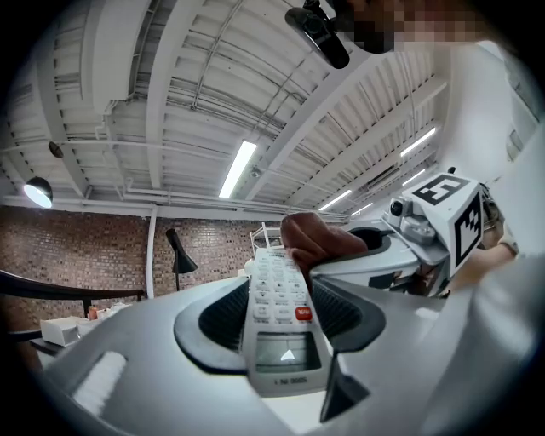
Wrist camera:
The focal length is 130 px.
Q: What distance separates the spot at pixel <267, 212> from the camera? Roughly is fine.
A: Approx. 12 feet
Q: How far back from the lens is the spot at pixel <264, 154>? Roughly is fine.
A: Approx. 8 feet
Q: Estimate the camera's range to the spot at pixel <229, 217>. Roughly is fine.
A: Approx. 10 feet
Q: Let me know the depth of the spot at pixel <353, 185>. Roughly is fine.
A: Approx. 13 feet
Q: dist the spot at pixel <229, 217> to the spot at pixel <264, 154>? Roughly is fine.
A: Approx. 5 feet
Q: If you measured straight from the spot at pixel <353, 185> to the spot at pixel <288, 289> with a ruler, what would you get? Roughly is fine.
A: Approx. 16 feet
